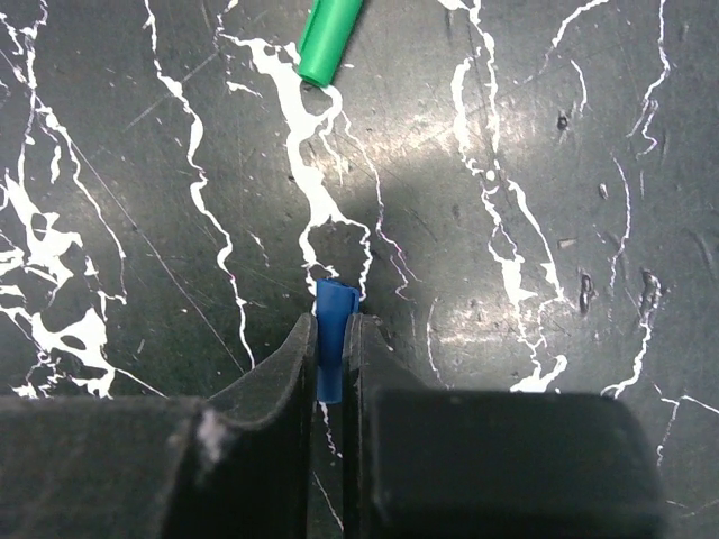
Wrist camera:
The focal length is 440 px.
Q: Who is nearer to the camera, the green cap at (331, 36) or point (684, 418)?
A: The green cap at (331, 36).
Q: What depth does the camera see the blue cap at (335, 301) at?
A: Approx. 143 millimetres.
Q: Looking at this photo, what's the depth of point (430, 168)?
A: Approx. 144 millimetres.
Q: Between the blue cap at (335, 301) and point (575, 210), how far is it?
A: Approx. 84 millimetres.
